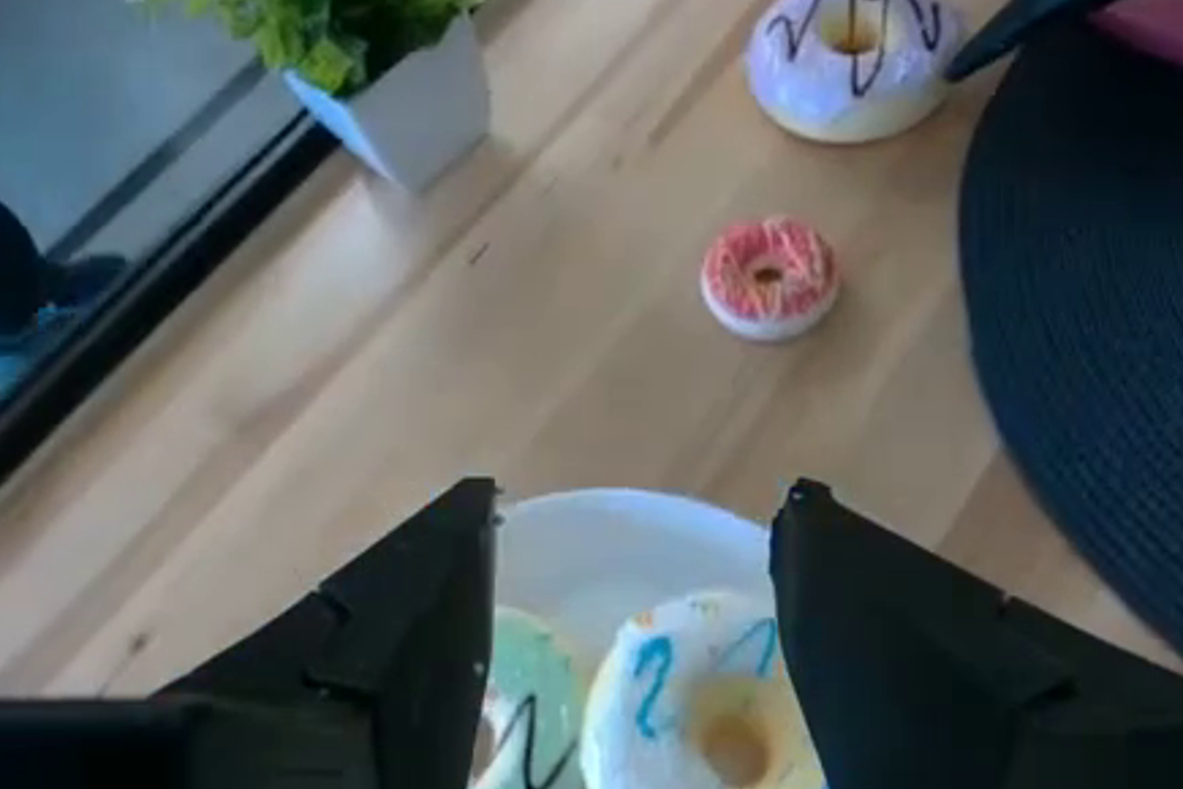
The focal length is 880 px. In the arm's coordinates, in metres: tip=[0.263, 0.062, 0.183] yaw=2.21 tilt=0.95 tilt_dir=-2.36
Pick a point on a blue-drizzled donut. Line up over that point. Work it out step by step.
Blue-drizzled donut: pixel (711, 735)
Going straight down, the gripper lands at: (716, 752)
Gap right in the image ≈ -0.001 m
Gap up in the image ≈ 0.005 m
Image right, in the arm's axes = (cos(yaw), sin(yaw)) = (cos(2.21), sin(2.21)) = (-0.597, 0.803)
Image up, in the arm's axes = (-sin(yaw), cos(yaw)) = (-0.803, -0.597)
Move = gap right * image right + gap up * image up = -0.001 * (-0.597, 0.803) + 0.005 * (-0.803, -0.597) = (-0.003, -0.004) m
New position = tip + move = (0.263, 0.062) + (-0.003, -0.004) = (0.260, 0.058) m
Length of the move = sqrt((-0.003)^2 + (-0.004)^2) = 0.005 m
Lined up to begin with (within 0.02 m)? 0.005 < 0.02, so yes
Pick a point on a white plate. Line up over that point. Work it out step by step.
White plate: pixel (626, 531)
Going straight down, the gripper lands at: (716, 752)
Gap right in the image ≈ -0.025 m
Gap up in the image ≈ 0.076 m
Image right, in the arm's axes = (cos(yaw), sin(yaw)) = (cos(2.21), sin(2.21)) = (-0.597, 0.803)
Image up, in the arm's axes = (-sin(yaw), cos(yaw)) = (-0.803, -0.597)
Move = gap right * image right + gap up * image up = -0.025 * (-0.597, 0.803) + 0.076 * (-0.803, -0.597) = (-0.046, -0.065) m
New position = tip + move = (0.263, 0.062) + (-0.046, -0.065) = (0.217, -0.003) m
Length of the move = sqrt((-0.046)^2 + (-0.065)^2) = 0.080 m
Lined up to begin with (within 0.02 m)? 0.080 >= 0.02, so no
